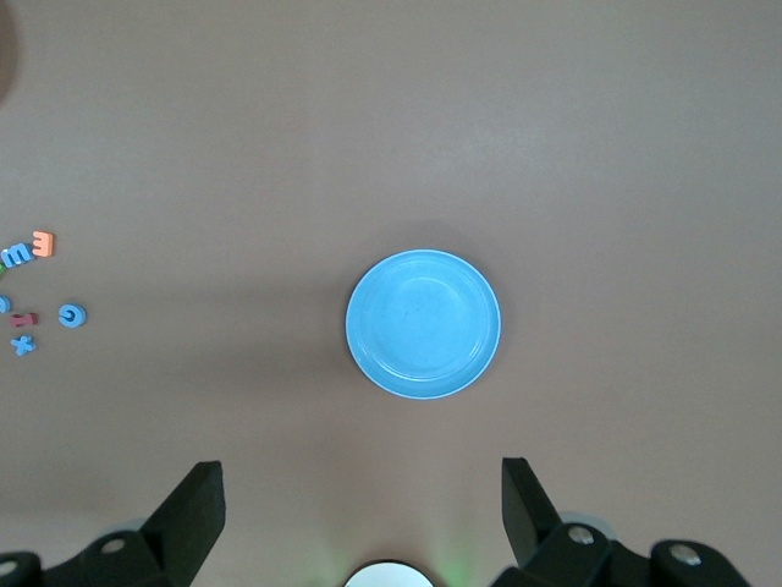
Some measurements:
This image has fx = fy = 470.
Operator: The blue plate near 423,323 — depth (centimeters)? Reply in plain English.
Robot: The camera sees the blue plate near 423,323 at a depth of 62.0 centimeters.
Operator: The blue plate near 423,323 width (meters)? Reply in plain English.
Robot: The blue plate near 423,323 is approximately 0.197 meters in width.
